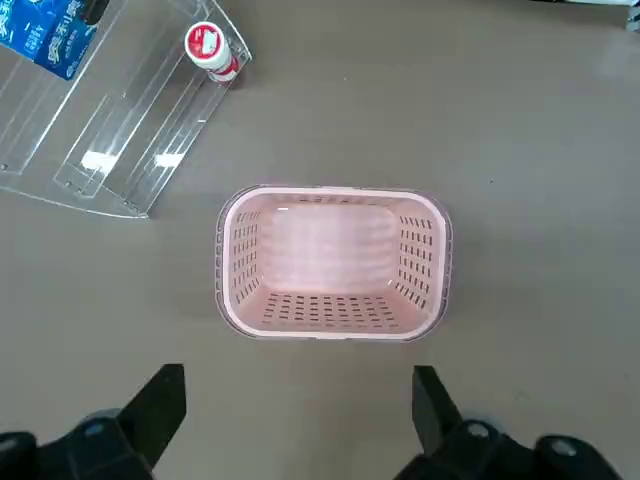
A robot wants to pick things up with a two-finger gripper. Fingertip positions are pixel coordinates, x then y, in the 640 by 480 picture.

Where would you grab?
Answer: [[189, 67], [233, 37]]

